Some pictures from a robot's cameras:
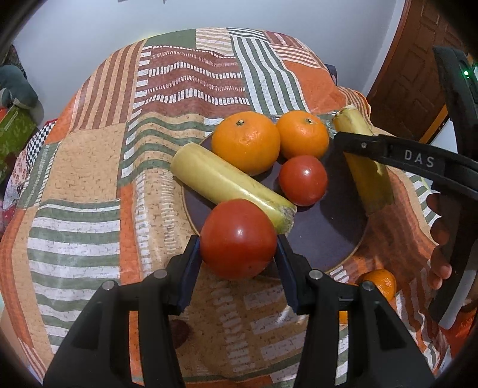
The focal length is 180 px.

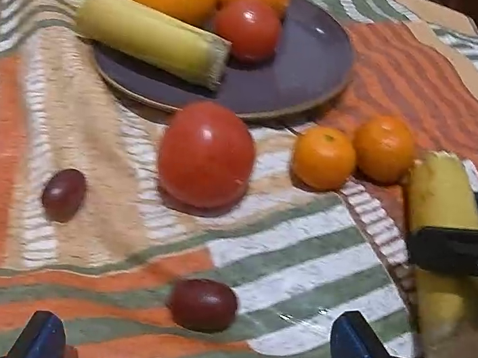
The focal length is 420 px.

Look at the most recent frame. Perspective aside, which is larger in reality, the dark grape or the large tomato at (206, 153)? large tomato
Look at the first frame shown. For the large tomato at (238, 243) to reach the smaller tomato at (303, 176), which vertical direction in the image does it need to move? up
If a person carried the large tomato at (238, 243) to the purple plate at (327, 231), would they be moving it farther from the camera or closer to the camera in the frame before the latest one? farther
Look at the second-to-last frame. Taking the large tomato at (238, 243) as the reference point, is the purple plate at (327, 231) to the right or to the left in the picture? right
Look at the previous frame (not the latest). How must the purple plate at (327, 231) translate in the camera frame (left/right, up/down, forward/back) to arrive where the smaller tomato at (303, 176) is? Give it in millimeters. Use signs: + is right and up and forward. -30, 51, -8
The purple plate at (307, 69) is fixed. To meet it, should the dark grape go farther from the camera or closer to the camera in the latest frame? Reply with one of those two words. farther
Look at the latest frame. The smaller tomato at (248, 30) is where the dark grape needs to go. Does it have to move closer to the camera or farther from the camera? farther
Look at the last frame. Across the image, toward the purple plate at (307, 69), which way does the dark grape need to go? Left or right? right
